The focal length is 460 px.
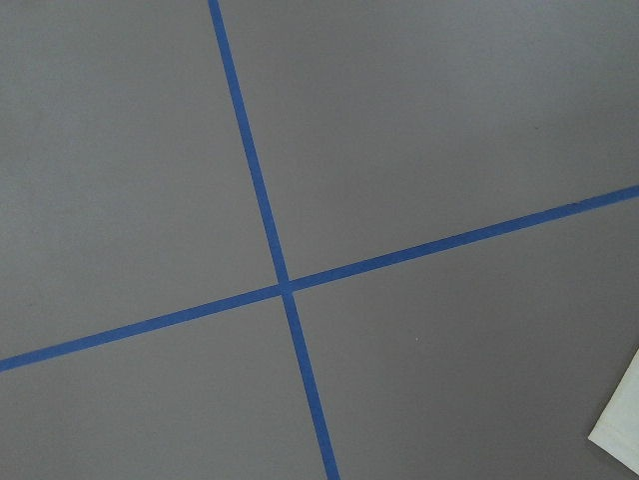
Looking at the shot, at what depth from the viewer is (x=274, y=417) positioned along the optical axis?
387 millimetres

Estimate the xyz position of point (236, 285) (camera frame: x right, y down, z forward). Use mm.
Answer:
(-74, 38, 410)

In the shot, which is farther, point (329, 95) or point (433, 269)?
point (329, 95)

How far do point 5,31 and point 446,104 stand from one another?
448mm

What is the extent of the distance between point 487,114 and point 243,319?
288 millimetres

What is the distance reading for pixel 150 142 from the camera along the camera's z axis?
0.44 m

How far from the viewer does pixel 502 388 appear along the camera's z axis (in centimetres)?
38.2

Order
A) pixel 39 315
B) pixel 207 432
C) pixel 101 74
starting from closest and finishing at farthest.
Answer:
pixel 207 432 < pixel 39 315 < pixel 101 74

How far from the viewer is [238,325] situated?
0.40 m

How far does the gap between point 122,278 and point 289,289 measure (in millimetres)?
150

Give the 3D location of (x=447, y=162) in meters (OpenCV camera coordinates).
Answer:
(0.116, -0.073, 0.420)

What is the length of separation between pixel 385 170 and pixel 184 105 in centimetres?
20.2

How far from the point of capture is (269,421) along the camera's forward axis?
1.269 ft

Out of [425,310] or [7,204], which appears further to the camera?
[7,204]

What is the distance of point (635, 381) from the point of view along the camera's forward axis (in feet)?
1.23

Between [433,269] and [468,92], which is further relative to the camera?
[468,92]

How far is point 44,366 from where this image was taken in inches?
15.97

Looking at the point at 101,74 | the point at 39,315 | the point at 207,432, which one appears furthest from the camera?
the point at 101,74

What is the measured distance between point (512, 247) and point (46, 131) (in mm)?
447

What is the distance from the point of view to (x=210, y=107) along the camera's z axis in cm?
44.2

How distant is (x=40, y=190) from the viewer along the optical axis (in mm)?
436

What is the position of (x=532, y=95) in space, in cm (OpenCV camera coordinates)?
(19.6, -13.6, 42.8)

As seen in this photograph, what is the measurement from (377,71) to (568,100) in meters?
0.18
